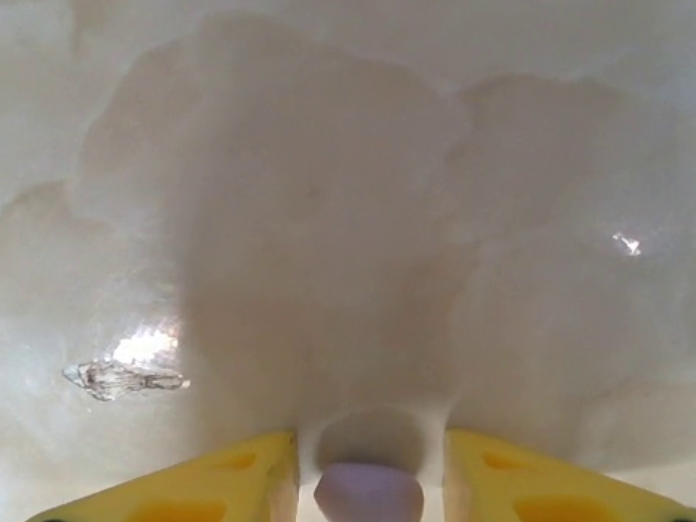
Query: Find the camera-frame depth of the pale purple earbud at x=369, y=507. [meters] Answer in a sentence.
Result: The pale purple earbud at x=369, y=507 sits about 0.087 m away.
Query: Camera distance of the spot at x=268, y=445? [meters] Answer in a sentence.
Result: That's 0.086 m.
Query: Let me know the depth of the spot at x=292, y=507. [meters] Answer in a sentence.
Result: The depth is 0.092 m.
